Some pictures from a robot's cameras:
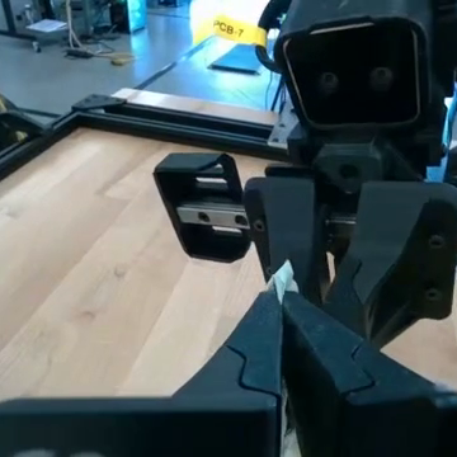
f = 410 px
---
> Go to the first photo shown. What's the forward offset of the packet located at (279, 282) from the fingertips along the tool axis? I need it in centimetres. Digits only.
1.0
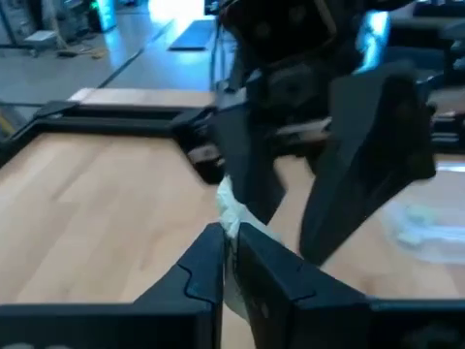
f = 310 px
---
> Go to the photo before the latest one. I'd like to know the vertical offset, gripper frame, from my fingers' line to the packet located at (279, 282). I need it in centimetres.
up 0.2
